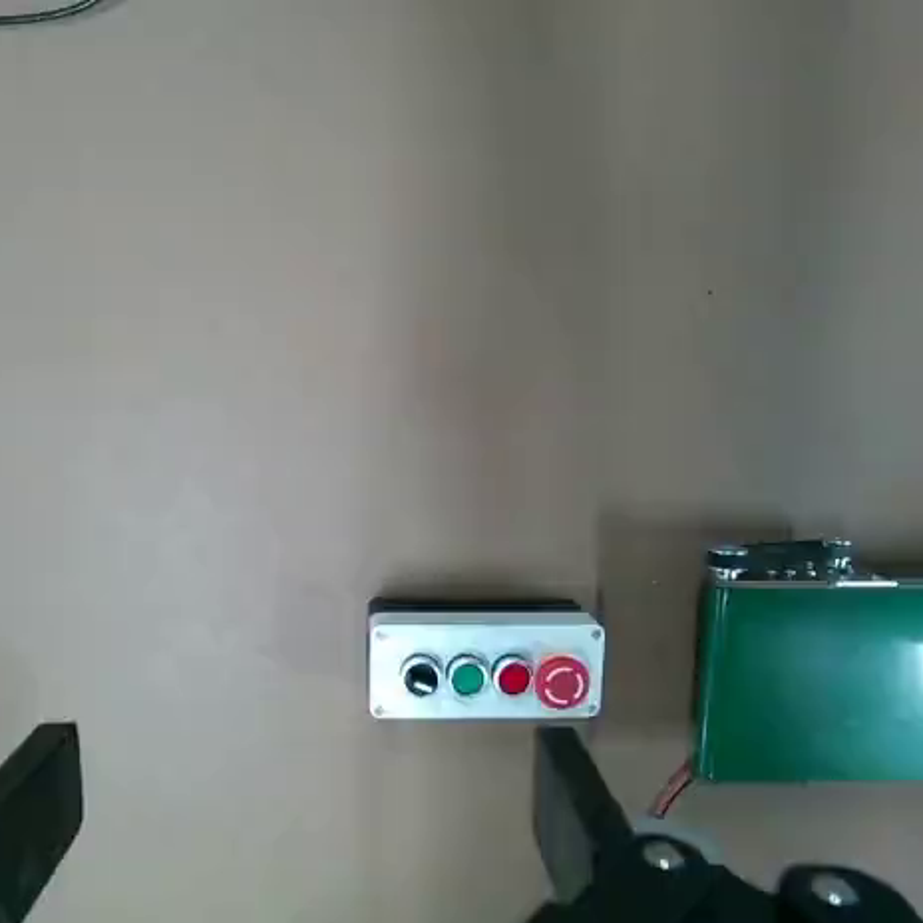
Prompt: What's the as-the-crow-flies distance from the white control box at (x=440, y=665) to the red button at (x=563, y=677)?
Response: Roughly 0.087 m

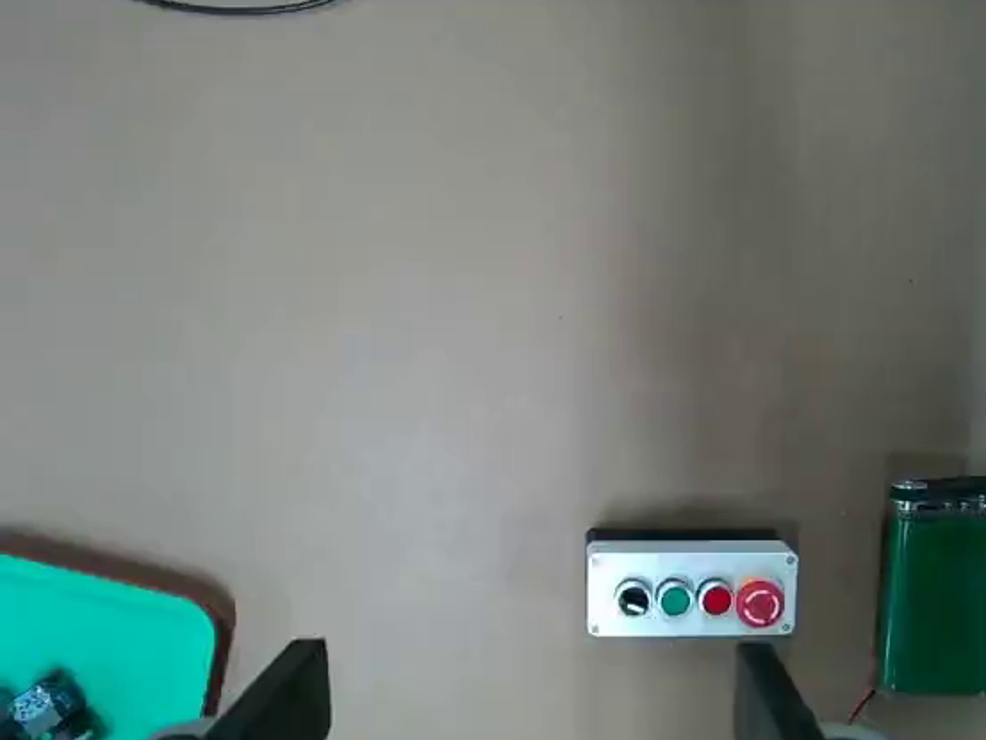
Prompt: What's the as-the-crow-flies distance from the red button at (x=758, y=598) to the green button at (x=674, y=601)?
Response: Roughly 0.066 m

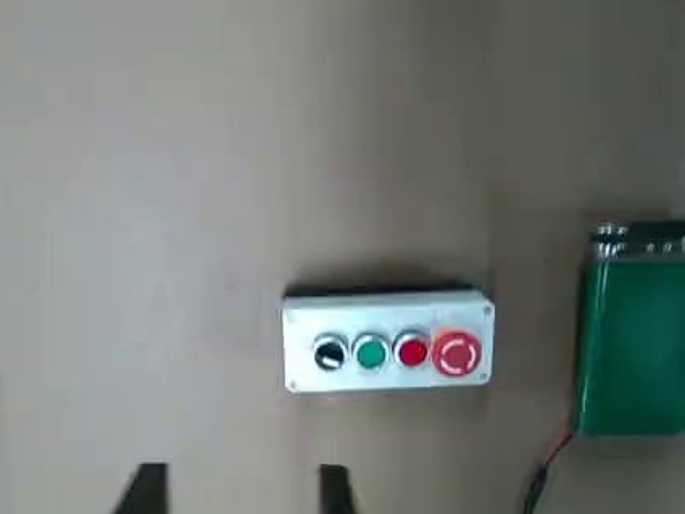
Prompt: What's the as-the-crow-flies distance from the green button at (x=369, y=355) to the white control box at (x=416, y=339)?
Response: Roughly 0.039 m

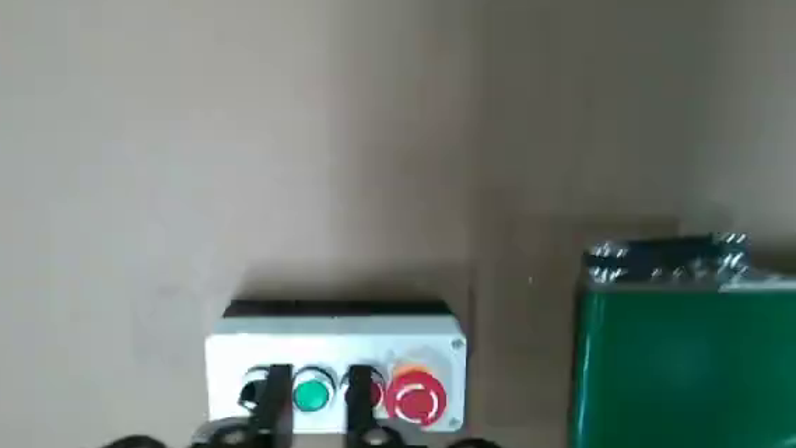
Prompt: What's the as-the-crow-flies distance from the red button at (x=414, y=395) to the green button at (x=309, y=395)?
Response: Roughly 0.067 m

